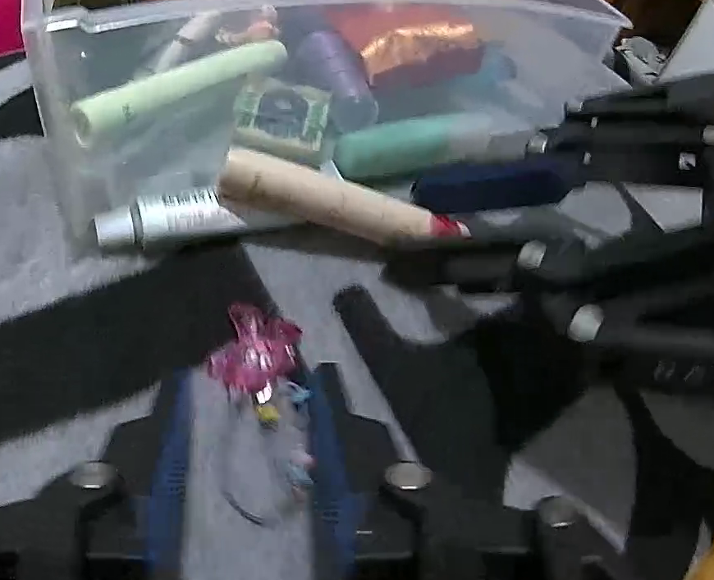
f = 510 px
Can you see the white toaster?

No.

Camera-to-surface at 574,107 range? No need to be exact. Tell me briefly.

About 6 inches from the camera.

Can you see a pale green tube?

Yes.

